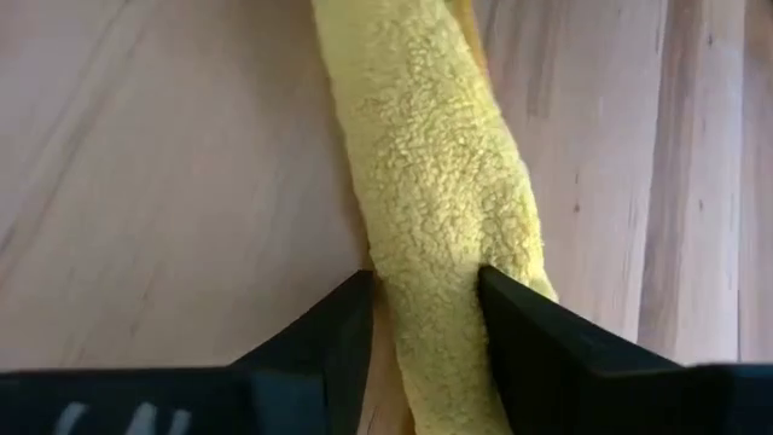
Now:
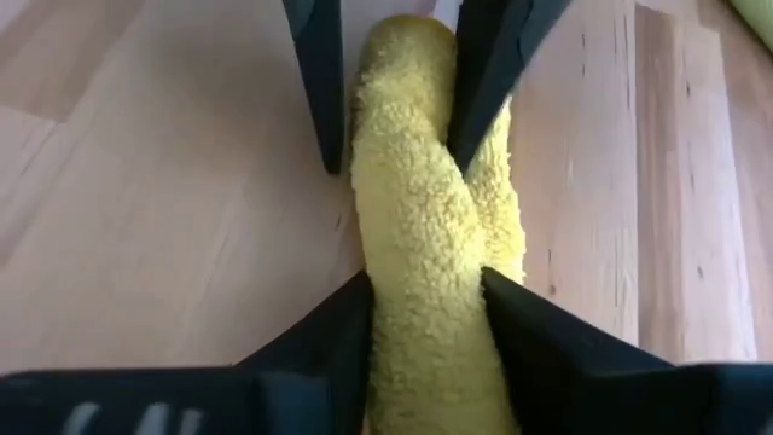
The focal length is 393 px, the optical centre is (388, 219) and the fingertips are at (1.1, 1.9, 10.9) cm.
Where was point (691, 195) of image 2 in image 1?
[701, 138]
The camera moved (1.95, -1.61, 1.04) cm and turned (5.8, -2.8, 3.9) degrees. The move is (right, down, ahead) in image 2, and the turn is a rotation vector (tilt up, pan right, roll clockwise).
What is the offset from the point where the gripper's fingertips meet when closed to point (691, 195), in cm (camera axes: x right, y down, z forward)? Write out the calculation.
Same point in image 1: (701, 138)
Lens distortion: small
With the camera's turn undone = (701, 138) rotated by (-5.8, 2.8, -3.9) degrees = (722, 154)
Disparity in y = 154 - 195 = -41 px
Pixels from centre = 154 - 219 = -65 px
Depth = (focal length * move down - pixels from centre * move ahead) / disparity = (393 * (-1.61) - (-65) * 1.04) / (-41) = (-632.73 - (-67.6)) / (-41) = -565.13 / (-41) = 13.8 cm
Right of the camera ~ 10.8 cm
Down from the camera ~ -0.9 cm
From the fingertips = (right, down, depth) - fingertips = (10.8, -0.9, 13.8) - (1.1, 1.9, 10.9) = (9.7, -2.8, 2.9) cm
Between the fingers? no
